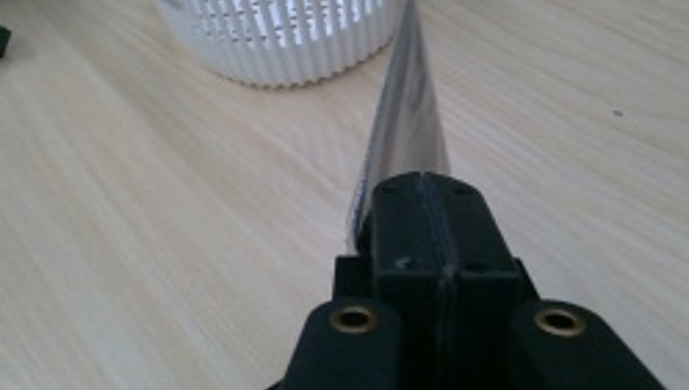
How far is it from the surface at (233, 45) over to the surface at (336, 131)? roughly 6.7 centimetres
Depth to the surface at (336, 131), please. Around 30.1 centimetres.
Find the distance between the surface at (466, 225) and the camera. About 9.2 centimetres from the camera.
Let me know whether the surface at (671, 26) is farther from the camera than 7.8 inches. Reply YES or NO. YES
